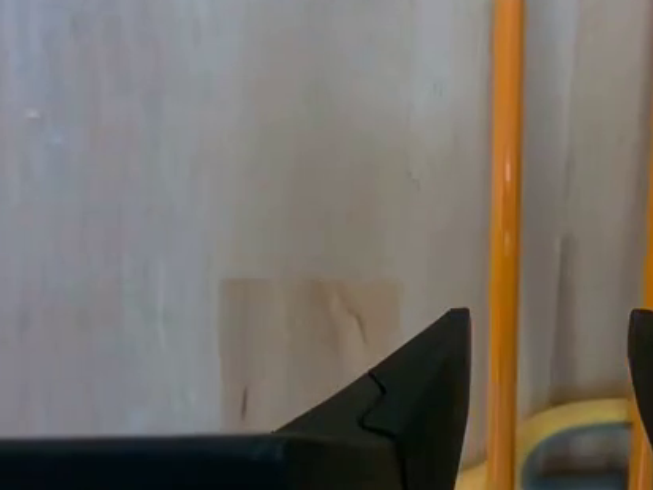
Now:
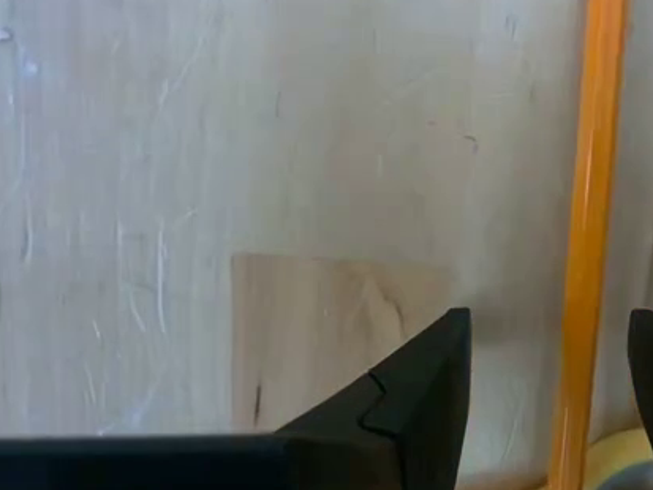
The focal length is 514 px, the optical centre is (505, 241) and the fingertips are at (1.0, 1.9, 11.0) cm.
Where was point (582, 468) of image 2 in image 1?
[513, 443]
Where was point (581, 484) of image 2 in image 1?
[513, 457]
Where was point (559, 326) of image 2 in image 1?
[487, 325]
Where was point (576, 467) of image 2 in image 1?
[508, 442]
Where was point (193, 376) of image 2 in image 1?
[188, 385]
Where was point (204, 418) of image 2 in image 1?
[198, 419]
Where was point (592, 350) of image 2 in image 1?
[514, 343]
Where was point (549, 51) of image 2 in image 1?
[467, 107]
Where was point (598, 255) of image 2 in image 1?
[513, 262]
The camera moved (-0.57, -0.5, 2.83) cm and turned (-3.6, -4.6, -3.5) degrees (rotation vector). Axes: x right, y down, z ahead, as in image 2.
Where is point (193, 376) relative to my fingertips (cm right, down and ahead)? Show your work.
In image 1: (188, 385)
Lens distortion: small
Corrected for the turn = (188, 385) rotated by (3.6, 4.6, 3.5) degrees = (240, 328)
Disparity in y = 328 - 376 = -48 px
Pixels from centre = 328 - 241 = 87 px
Depth = (focal length · move down - pixels from centre · move ahead) / disparity = (514 · (-0.5) - 87 · 2.83) / (-48) = (-257 - 246.21) / (-48) = -503.21 / (-48) = 10.5 cm
Right of the camera = (x - centre x) · depth / focal length = (193 - 505) · 10.5 / 514 = -6.4 cm
Down from the camera = (y - centre y) · depth / focal length = (376 - 241) · 10.5 / 514 = 2.8 cm
Offset = (right, down, depth) - fingertips = (-6.4, 2.8, 10.5) - (1.0, 1.9, 11.0) = (-7.4, 0.9, -0.5) cm
Between the fingers? no
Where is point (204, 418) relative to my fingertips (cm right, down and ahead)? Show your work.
In image 1: (198, 419)
Lens distortion: small
Corrected for the turn = (198, 419) rotated by (3.6, 4.6, 3.5) degrees = (248, 360)
Disparity in y = 360 - 418 = -58 px
Pixels from centre = 360 - 241 = 119 px
Depth = (focal length · move down - pixels from centre · move ahead) / disparity = (514 · (-0.5) - 119 · 2.83) / (-58) = (-257 - 336.77) / (-58) = -593.77 / (-58) = 10.2 cm
Right of the camera = (x - centre x) · depth / focal length = (204 - 505) · 10.2 / 514 = -6.0 cm
Down from the camera = (y - centre y) · depth / focal length = (418 - 241) · 10.2 / 514 = 3.5 cm
Offset = (right, down, depth) - fingertips = (-6.0, 3.5, 10.2) - (1.0, 1.9, 11.0) = (-7.0, 1.6, -0.8) cm
Between the fingers? no
